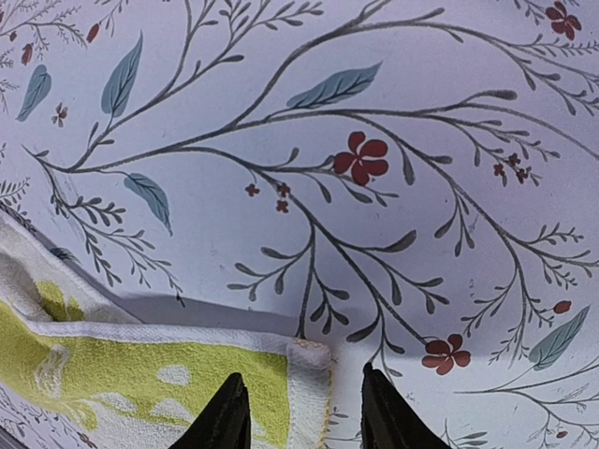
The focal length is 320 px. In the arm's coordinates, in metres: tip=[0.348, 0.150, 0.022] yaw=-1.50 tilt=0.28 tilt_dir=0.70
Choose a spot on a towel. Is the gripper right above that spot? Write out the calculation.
Towel: pixel (127, 383)
Going straight down, the gripper lands at: (307, 376)
Offset right in the picture ≈ -0.076 m
Offset up in the picture ≈ -0.017 m
Picture right, in the arm's axes = (cos(yaw), sin(yaw)) = (cos(-1.50), sin(-1.50)) = (0.071, -0.997)
Picture up, in the arm's axes = (-sin(yaw), cos(yaw)) = (0.997, 0.071)
Move = offset right × picture right + offset up × picture up = -0.076 × (0.071, -0.997) + (-0.017) × (0.997, 0.071) = (-0.022, 0.075) m
Goal = tip + move = (0.348, 0.150) + (-0.022, 0.075) = (0.326, 0.225) m
Distance to move = √((-0.022)² + 0.075²) = 0.078 m
Lined up (within 0.02 m)? 0.078 ≥ 0.02, so no
